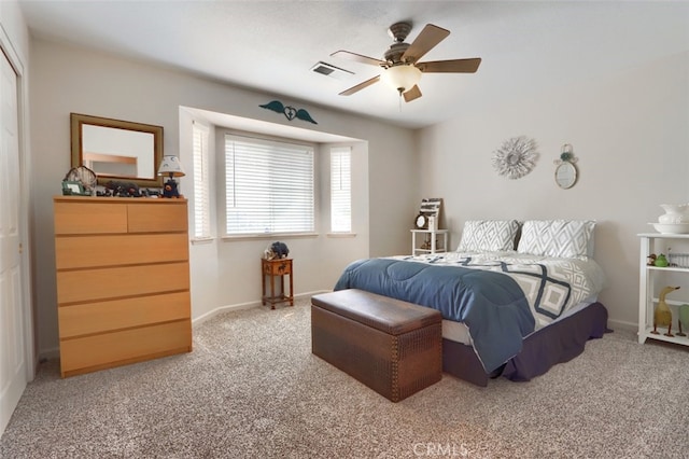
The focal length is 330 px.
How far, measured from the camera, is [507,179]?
4.05 m

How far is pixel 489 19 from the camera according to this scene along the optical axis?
228cm

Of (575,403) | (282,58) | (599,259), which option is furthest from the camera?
(599,259)

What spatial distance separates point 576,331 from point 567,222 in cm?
113

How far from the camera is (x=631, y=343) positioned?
282cm

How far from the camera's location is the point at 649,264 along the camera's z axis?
2.79m

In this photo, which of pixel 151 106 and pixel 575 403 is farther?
pixel 151 106

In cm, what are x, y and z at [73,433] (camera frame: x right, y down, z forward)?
(-138, 104, 169)

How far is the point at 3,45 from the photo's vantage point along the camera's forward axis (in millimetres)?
1836

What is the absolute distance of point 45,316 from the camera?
2.59 m

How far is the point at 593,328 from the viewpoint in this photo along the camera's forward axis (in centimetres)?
296

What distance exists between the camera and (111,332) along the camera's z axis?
241cm

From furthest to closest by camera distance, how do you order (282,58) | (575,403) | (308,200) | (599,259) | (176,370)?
(308,200) → (599,259) → (282,58) → (176,370) → (575,403)

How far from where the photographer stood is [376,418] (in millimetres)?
1787

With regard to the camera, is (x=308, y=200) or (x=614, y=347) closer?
(x=614, y=347)

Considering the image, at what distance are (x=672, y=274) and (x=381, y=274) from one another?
2.62 metres

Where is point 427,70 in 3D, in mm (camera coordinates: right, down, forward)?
(590, -1122, 2340)

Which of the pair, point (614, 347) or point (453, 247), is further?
point (453, 247)

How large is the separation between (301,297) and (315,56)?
297cm

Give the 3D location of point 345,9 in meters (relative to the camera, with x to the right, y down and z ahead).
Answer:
(0.00, -1.43, 2.15)

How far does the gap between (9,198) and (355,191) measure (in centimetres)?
354

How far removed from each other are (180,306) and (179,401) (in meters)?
0.86

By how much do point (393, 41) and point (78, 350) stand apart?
3200mm
